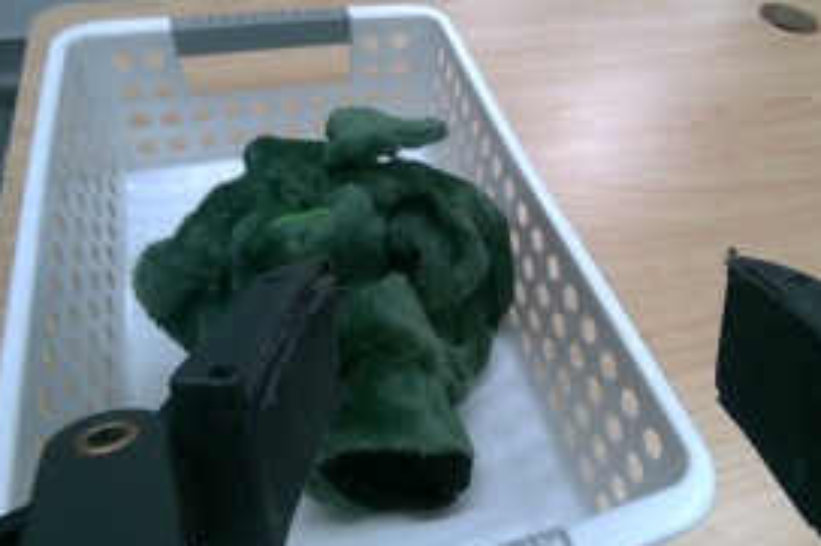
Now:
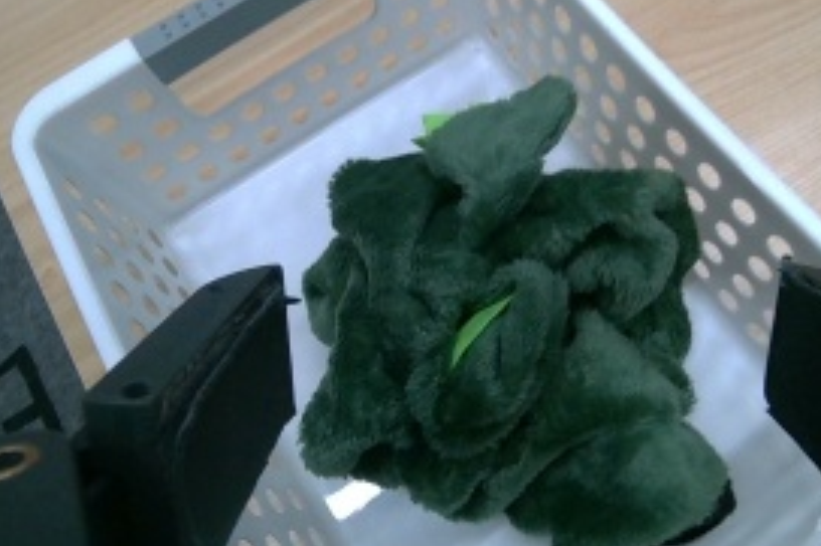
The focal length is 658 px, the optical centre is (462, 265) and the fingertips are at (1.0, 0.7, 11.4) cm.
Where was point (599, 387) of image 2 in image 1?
[380, 311]
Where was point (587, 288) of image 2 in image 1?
[401, 244]
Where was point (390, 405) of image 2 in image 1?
[216, 244]
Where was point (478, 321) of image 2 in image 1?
[306, 212]
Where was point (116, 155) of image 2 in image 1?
[118, 92]
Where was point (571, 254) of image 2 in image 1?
[395, 207]
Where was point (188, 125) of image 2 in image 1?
[180, 96]
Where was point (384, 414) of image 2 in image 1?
[208, 249]
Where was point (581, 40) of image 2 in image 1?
[482, 140]
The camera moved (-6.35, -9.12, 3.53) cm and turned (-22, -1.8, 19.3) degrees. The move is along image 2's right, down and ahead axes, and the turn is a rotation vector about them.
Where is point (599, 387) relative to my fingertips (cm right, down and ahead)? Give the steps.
In image 1: (380, 311)
Lens distortion: small
With the camera's turn undone = (380, 311) rotated by (22, 1.8, -19.3) degrees = (375, 79)
Parallax in y = 79 - 387 = -308 px
Pixels from centre = 79 - 265 = -186 px
Depth = (focal length * move down - pixels from centre * move ahead) / parallax = (658 * (-9.12) - (-186) * 3.53) / (-308) = (-6000.96 - (-656.58)) / (-308) = -5344.38 / (-308) = 17.4 cm
Right of the camera = (x - centre x) * depth / focal length = (599 - 462) * 17.4 / 658 = 3.6 cm
Down from the camera = (y - centre y) * depth / focal length = (387 - 265) * 17.4 / 658 = 3.2 cm
From the fingertips = (right, down, depth) - fingertips = (3.6, 3.2, 17.4) - (1.0, 0.7, 11.4) = (2.6, 2.5, 6.0) cm
Between the fingers? no
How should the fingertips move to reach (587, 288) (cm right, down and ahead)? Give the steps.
In image 1: (401, 244)
Lens distortion: small
With the camera's turn undone = (401, 244) rotated by (22, 1.8, -19.3) degrees = (369, 1)
Parallax in y = 1 - 288 = -287 px
Pixels from centre = 1 - 265 = -264 px
Depth = (focal length * move down - pixels from centre * move ahead) / parallax = (658 * (-9.12) - (-264) * 3.53) / (-287) = (-6000.96 - (-931.92)) / (-287) = -5069.04 / (-287) = 17.7 cm
Right of the camera = (x - centre x) * depth / focal length = (587 - 462) * 17.7 / 658 = 3.4 cm
Down from the camera = (y - centre y) * depth / focal length = (288 - 265) * 17.7 / 658 = 0.6 cm
From the fingertips = (right, down, depth) - fingertips = (3.4, 0.6, 17.7) - (1.0, 0.7, 11.4) = (2.4, -0.1, 6.3) cm
Between the fingers? no
